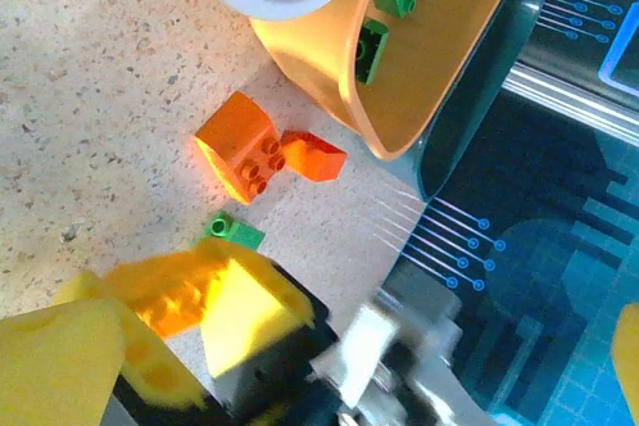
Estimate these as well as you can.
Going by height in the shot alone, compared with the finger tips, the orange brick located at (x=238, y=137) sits higher.
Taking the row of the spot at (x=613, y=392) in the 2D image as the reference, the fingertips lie above it.
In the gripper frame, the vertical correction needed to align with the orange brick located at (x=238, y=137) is 3.3 centimetres down.
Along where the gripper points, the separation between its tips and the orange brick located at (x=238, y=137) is 14.4 centimetres.
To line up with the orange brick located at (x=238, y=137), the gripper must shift left.
